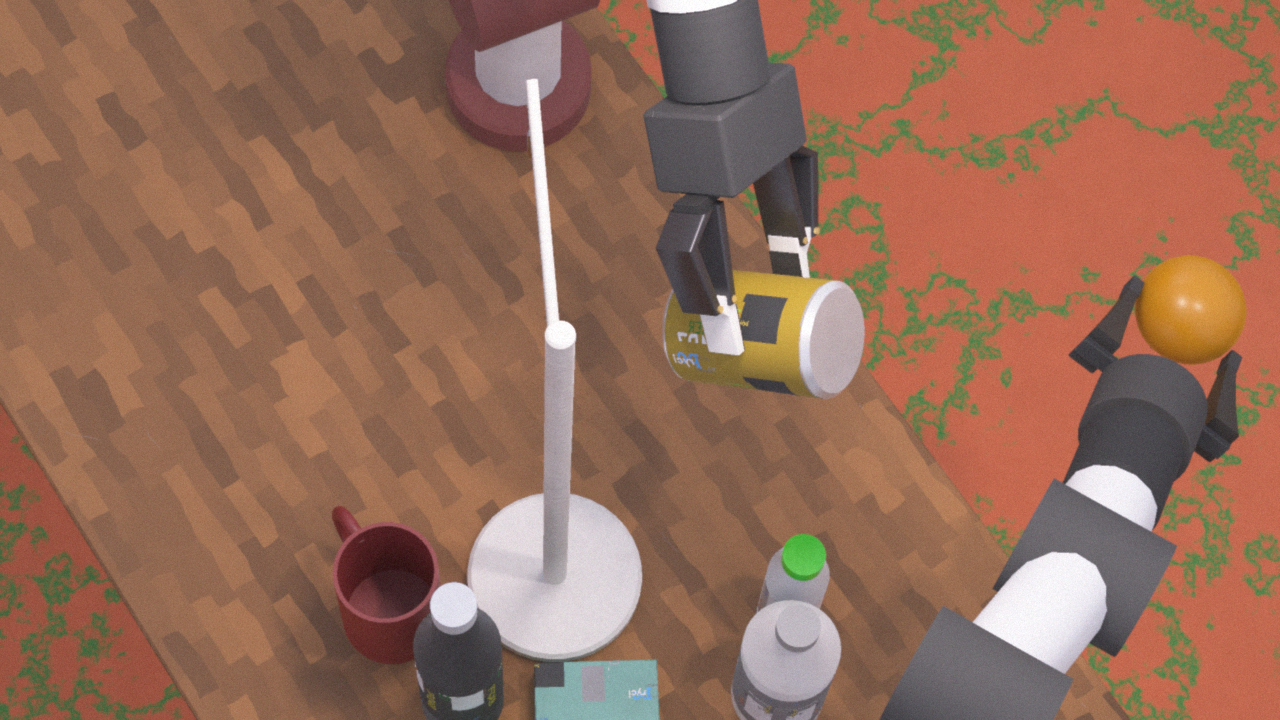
Which is the more distant of the mug at (383, 585) and the can at (777, 335)?
the mug
does the camera sit more than 5 metres from point (934, 418)
Answer yes or no.
no
Check whether the distance from the camera to the bottle at (785, 663) exceeds 0.8 metres. Answer yes or no.
yes
how far is it the mug at (383, 585) to the bottle at (785, 663)
Give it in metres.
0.33 metres
how far behind point (441, 616), depth-wise, is point (1099, 655) (metres)?
0.98 metres
Can you tell how far point (862, 328) is from the camera (metres)?
1.66 metres
What's the 3D distance point (934, 418) to the can at (777, 335) (metres)?
1.18 metres
Under 4 metres from the camera, point (548, 541)? Answer yes or no.
yes
